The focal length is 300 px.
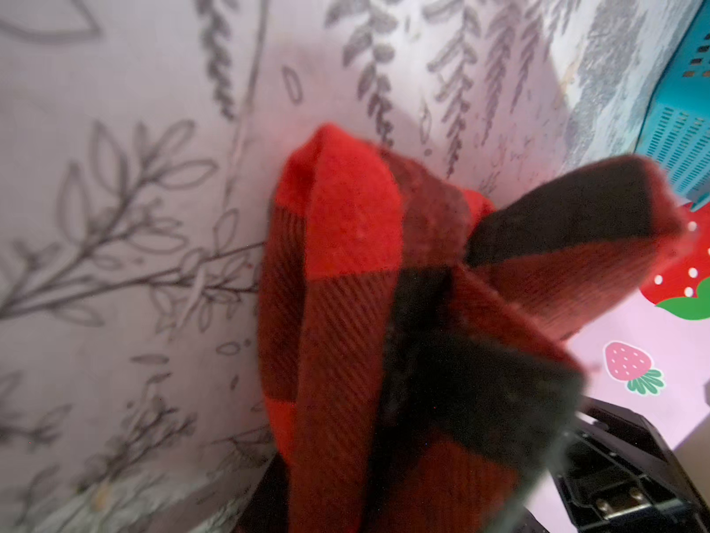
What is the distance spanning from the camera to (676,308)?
1.730 ft

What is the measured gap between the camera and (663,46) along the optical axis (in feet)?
0.852

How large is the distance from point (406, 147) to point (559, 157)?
15.1 cm

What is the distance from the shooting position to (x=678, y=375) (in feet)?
1.732

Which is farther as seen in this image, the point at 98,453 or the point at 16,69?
the point at 98,453

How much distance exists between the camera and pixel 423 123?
0.075 m

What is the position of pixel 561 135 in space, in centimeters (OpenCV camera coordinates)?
(10.7, -6.3, 16.2)

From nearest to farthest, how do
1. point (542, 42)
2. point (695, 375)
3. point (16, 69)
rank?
point (16, 69), point (542, 42), point (695, 375)

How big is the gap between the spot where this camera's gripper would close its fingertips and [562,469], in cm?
19.4

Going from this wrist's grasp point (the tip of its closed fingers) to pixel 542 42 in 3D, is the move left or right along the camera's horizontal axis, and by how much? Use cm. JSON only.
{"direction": "right", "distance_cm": 6.6}

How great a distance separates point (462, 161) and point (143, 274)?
9.0 centimetres

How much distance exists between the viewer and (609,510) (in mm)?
177

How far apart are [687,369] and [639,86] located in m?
0.517

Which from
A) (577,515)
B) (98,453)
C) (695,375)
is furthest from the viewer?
(695,375)

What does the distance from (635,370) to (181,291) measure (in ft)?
2.497

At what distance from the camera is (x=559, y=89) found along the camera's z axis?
13.1cm

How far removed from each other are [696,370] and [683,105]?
0.440m

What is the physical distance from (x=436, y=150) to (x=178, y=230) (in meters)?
0.068

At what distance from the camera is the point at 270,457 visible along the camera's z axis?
0.087 metres

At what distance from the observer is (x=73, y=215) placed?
34 mm

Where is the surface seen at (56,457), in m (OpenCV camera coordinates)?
(-0.046, 0.028, 0.043)

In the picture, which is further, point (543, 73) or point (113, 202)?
point (543, 73)

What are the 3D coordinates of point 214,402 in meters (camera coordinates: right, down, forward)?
(-0.030, 0.027, 0.062)

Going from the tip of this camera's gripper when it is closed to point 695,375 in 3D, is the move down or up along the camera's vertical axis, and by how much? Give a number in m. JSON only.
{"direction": "down", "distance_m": 0.117}

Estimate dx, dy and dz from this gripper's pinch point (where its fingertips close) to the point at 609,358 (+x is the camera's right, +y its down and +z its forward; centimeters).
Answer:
(48.4, 10.8, 48.6)

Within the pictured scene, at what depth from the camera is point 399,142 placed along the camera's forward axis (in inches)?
2.79

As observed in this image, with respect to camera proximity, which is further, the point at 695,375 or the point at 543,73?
the point at 695,375
